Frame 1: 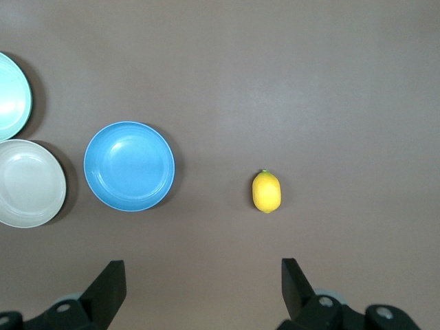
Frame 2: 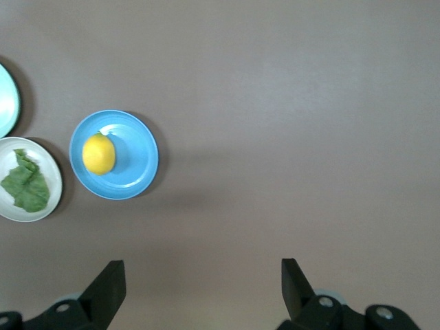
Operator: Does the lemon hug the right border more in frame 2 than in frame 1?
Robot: no
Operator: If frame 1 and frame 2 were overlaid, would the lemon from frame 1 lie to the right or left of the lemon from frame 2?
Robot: right
